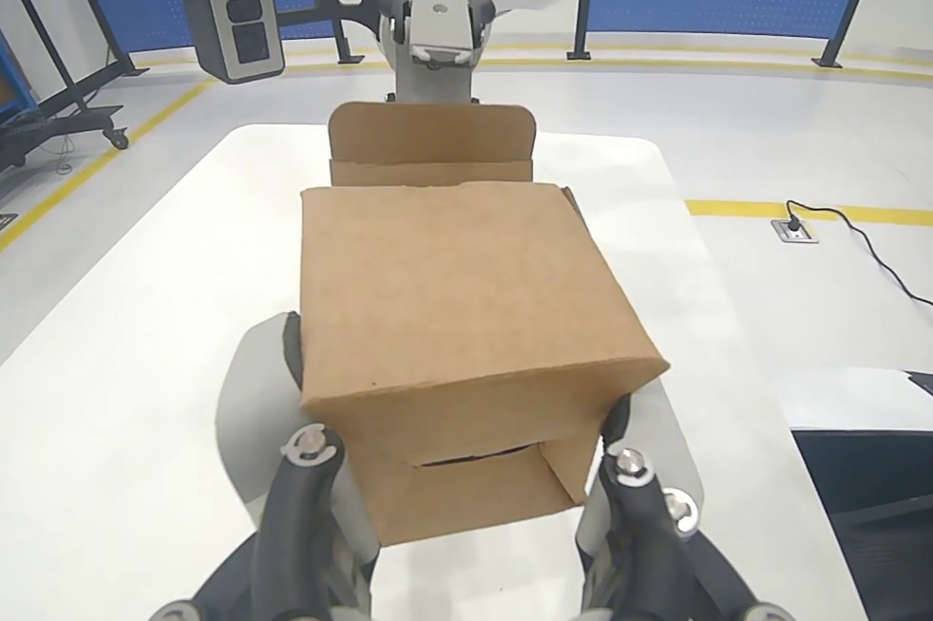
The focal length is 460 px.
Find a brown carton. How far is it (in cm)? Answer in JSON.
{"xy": [474, 338], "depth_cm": 10.7}
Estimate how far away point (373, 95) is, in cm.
243.9
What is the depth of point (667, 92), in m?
2.329
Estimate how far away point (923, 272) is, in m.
1.338
